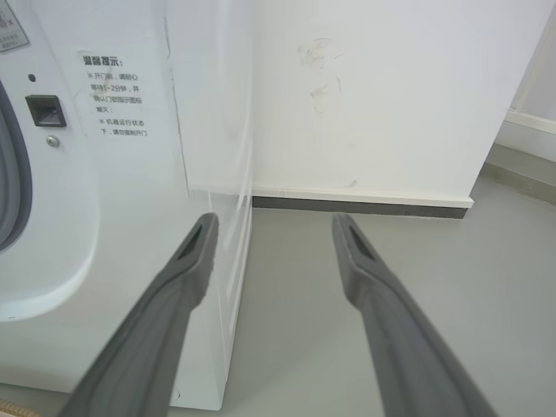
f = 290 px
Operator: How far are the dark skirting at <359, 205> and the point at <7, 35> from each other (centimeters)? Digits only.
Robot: 88.5
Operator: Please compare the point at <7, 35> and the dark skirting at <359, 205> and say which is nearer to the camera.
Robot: point at <7, 35>
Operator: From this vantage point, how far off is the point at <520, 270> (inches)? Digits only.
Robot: 29.9
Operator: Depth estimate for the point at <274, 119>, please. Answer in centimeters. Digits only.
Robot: 80.4
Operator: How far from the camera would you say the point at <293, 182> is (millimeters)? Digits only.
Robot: 911
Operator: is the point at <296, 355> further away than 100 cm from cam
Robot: No.
